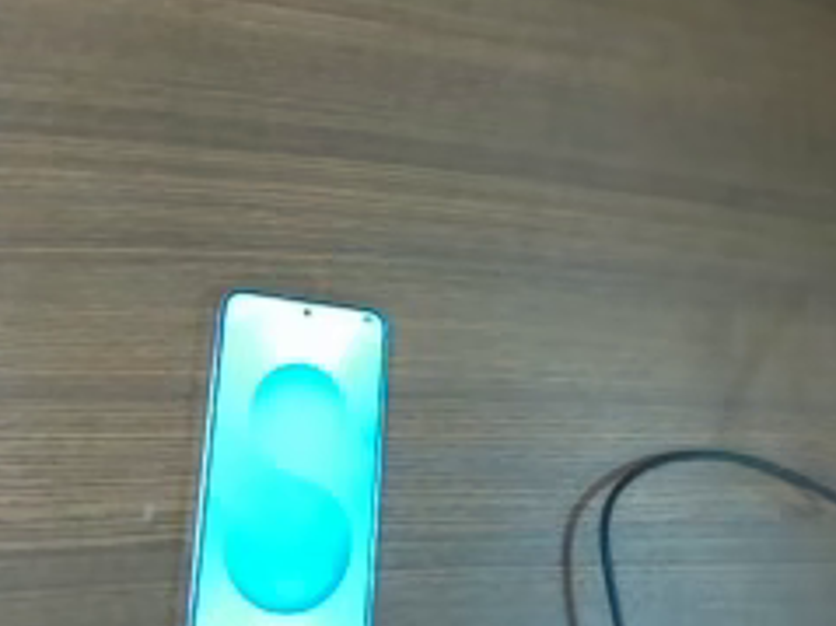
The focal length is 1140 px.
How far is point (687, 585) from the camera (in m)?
0.510
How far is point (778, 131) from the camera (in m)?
0.594
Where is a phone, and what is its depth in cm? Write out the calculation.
Pixel: (299, 379)
Edges: (201, 485), (376, 498)
Size in the image = √((376 - 201)² + (498 - 485)²) = 175 px
True size ≈ 6.9 cm
Distance from the camera = focal length × true size / size in the image = 1140 × 6.9 / 175 = 44.9 cm
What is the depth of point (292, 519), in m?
0.435
